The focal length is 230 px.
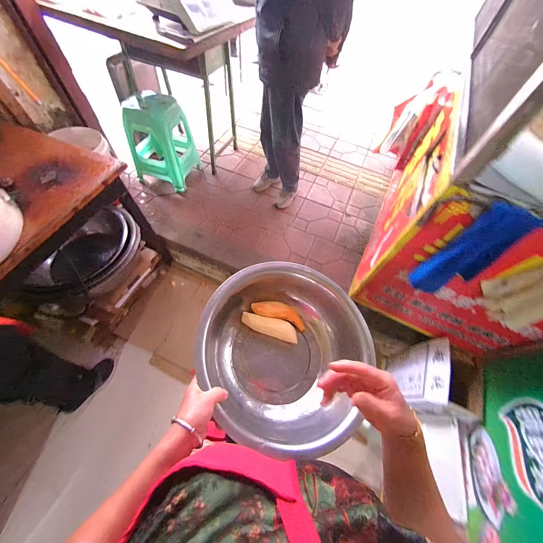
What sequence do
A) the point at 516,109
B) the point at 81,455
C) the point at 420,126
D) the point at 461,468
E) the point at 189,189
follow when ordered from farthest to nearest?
the point at 189,189 → the point at 420,126 → the point at 81,455 → the point at 461,468 → the point at 516,109

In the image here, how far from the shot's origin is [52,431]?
3.441 ft

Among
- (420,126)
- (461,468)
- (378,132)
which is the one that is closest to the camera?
(461,468)

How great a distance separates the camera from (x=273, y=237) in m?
1.477

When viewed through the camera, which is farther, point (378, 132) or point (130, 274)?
point (378, 132)

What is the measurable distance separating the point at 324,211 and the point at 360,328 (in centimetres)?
120.1

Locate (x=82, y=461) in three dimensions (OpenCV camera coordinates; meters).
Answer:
(-0.863, 0.868, 1.060)

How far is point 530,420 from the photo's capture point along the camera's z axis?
721mm

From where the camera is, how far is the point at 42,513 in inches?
37.50

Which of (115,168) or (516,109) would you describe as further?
(115,168)

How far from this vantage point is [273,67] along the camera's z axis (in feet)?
3.217

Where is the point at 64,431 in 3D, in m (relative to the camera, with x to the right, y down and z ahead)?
(-0.952, 0.734, 1.066)

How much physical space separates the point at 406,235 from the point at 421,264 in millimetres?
121

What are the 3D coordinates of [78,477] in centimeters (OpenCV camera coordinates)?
(-86.0, 91.8, 103.1)

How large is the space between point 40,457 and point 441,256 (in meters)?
1.794

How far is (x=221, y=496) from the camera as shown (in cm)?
24.0

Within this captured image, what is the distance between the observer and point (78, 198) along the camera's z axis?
85.1cm

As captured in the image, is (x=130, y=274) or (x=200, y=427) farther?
(x=130, y=274)

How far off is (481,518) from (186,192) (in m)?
1.977

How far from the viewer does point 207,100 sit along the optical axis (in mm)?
1318

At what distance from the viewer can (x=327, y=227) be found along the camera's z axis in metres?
1.558

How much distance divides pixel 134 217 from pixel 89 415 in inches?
39.07

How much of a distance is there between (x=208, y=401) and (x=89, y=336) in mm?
1264
